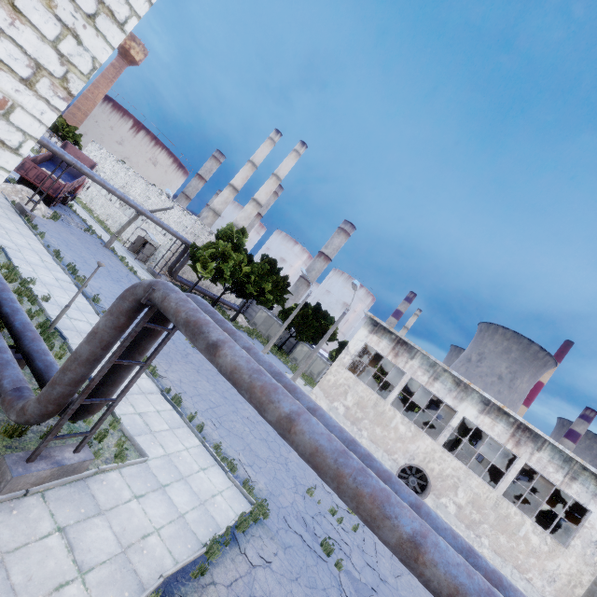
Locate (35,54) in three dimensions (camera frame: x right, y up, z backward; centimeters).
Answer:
(-290, 269, -329)

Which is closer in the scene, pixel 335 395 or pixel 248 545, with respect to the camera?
pixel 248 545

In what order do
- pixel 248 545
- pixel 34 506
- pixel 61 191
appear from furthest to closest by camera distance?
pixel 61 191
pixel 248 545
pixel 34 506

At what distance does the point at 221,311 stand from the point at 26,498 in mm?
35902

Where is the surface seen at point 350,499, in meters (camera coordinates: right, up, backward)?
(0.72, -2.79, -4.15)

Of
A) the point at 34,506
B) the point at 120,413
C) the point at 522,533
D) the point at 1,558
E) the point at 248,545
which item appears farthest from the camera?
the point at 522,533

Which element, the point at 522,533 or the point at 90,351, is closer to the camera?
the point at 90,351

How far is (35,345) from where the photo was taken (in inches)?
333

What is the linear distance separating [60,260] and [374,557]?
23.3 metres

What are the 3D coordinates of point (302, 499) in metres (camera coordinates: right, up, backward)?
(0.19, -9.17, -13.62)

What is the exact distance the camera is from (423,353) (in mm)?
21953

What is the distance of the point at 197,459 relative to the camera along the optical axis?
1105cm

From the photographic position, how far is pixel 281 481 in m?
13.7

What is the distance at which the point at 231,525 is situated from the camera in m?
9.30

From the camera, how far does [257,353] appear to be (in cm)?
641

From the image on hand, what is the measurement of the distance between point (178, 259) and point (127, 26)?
32.4 metres

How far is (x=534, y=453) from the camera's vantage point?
18750 mm

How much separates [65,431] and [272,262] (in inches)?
1276

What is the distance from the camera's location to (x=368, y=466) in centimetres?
510

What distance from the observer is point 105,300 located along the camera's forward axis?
58.9 ft

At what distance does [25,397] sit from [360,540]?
14561 mm

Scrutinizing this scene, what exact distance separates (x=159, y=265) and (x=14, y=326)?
2659 centimetres

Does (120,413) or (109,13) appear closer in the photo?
(109,13)
